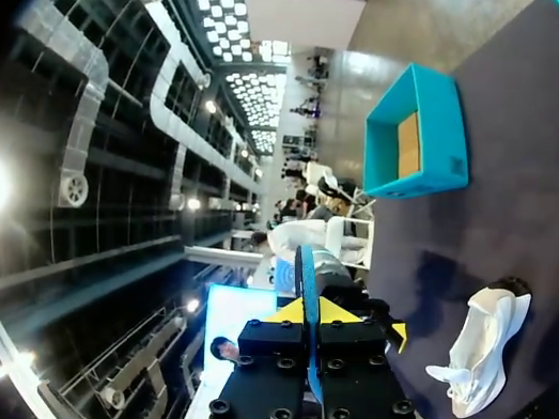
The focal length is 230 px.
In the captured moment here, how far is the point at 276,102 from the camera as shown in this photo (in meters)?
7.557

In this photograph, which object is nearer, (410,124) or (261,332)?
(261,332)

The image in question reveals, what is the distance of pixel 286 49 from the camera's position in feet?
20.002

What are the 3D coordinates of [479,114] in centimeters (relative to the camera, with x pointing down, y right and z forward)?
(-22.0, 43.0, 31.7)

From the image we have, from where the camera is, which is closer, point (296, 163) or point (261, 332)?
point (261, 332)

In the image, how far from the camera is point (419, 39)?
1513 mm

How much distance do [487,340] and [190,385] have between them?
24.141ft

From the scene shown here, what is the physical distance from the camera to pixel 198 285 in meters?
6.806

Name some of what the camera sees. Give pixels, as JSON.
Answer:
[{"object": "sneaker", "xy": [485, 350]}, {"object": "box", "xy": [416, 135]}, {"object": "insole", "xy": [306, 267]}]

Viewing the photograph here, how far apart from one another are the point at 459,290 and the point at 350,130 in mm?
4221

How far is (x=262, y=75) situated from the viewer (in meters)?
7.022

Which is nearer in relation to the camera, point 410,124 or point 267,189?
point 410,124

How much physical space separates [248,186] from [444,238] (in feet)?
25.830

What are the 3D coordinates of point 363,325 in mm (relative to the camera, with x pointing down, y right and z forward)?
(48, 33, 79)

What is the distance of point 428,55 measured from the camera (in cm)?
142.8

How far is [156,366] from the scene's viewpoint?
12.739ft

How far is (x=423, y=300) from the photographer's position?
497mm

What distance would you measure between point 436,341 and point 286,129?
7879 millimetres
